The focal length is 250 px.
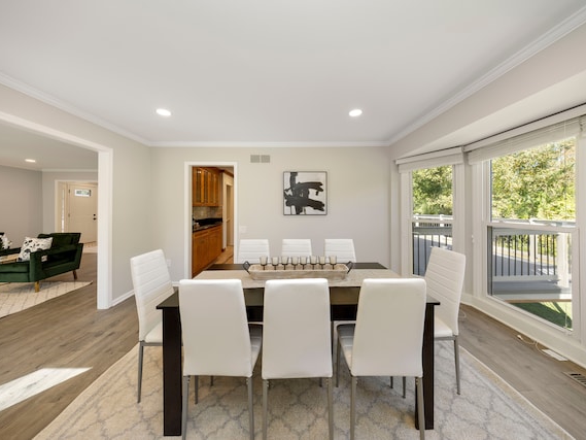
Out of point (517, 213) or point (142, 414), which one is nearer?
point (142, 414)

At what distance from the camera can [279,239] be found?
169 inches

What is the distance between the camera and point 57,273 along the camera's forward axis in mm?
4306

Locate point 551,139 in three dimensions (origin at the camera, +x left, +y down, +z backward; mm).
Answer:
(-2386, -742, -2328)

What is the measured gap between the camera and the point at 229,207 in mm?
9707

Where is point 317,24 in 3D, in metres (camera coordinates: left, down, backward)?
(-0.15, -1.23, -1.57)

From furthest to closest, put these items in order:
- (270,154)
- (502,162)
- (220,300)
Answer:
(270,154) → (502,162) → (220,300)

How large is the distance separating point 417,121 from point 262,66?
224cm

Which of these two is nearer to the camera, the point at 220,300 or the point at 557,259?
the point at 220,300

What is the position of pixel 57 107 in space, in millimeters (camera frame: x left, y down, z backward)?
(2562, -1219, -2674)

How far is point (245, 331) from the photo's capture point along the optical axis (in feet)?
4.59

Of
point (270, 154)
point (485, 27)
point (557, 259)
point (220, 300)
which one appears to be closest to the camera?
point (220, 300)

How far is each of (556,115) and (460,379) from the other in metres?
2.39

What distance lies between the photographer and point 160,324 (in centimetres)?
191

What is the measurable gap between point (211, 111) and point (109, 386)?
2.80 m

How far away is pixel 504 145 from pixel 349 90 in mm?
1895

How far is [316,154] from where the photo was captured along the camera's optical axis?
427 centimetres

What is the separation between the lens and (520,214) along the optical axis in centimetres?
289

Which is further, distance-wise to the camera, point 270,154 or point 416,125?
point 270,154

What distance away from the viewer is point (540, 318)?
8.51ft

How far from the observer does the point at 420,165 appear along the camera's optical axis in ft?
12.4

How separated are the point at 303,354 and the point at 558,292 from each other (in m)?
3.09

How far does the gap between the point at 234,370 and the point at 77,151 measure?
564 centimetres
